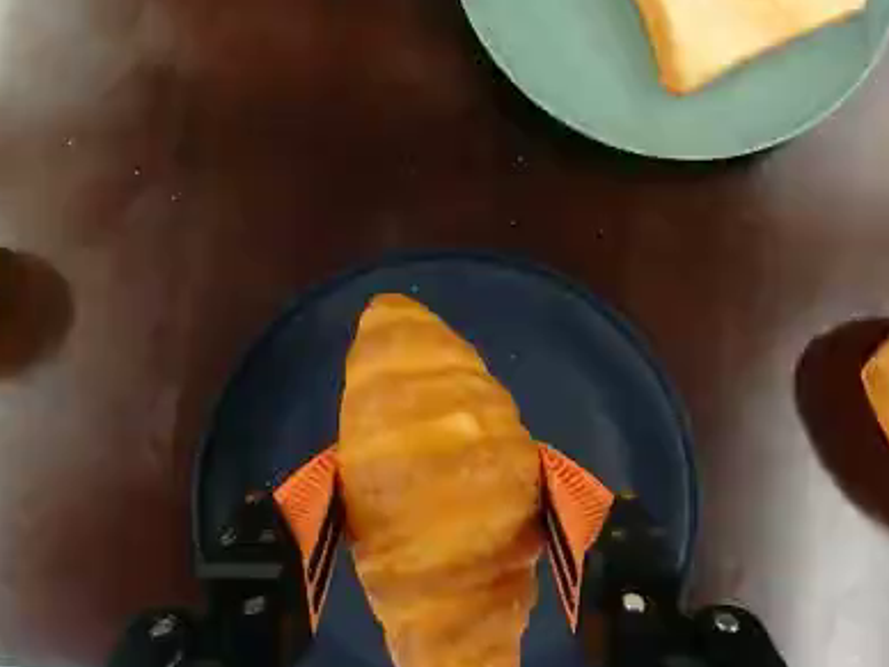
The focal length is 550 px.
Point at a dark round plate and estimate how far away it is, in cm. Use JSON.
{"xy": [594, 397], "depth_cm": 29.7}
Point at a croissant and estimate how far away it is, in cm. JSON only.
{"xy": [436, 450], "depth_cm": 15.9}
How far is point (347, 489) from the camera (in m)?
0.166
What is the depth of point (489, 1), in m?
0.295
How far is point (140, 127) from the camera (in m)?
0.298
